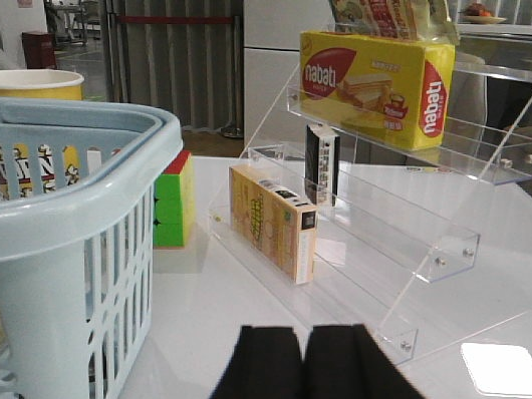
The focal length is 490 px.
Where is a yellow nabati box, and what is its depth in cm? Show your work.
Position in the image: (380, 87)
Endpoints: (368, 136), (379, 37)
Apparent span = sqrt((379 - 368)^2 + (136 - 37)^2) = 100 px
Real span: about 9.3 cm
Depth = focal length * real span / apparent span = 490 * 9.3 / 100 = 45.6 cm
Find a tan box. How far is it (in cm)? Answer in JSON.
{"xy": [271, 216], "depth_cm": 51.7}
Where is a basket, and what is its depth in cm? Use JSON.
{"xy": [63, 253], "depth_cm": 22.4}
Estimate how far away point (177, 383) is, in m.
0.38
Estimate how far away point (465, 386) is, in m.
0.39
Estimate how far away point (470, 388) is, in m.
0.39
